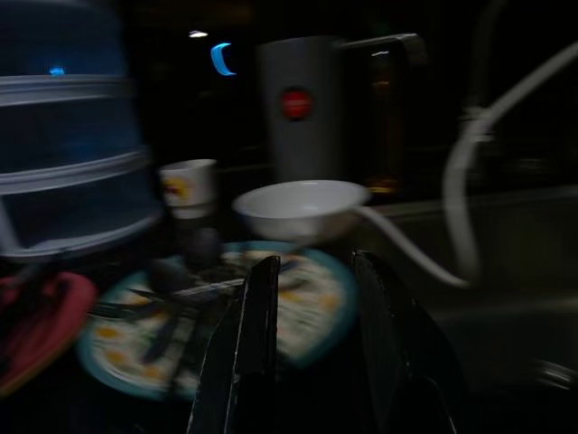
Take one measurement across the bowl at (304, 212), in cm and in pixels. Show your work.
Physical size ≈ 13.6 cm
Opposite edges: (237, 212), (353, 212)
Apparent size = 353 − 237 = 116 px
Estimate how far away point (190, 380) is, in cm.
21.1
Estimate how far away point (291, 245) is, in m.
0.391
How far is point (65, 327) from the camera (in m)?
0.280
